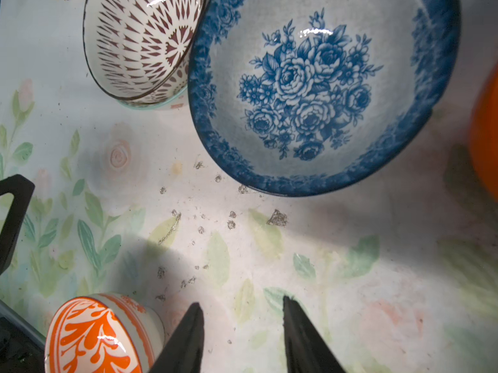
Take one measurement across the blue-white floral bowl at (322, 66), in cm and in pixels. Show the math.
Actual size ≈ 12.4 cm
Edge pixels: (188, 90), (444, 90)
Size in pixels = 444 - 188 = 256 px
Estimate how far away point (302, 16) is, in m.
0.136
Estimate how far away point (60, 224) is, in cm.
28.5
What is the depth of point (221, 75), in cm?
13.9
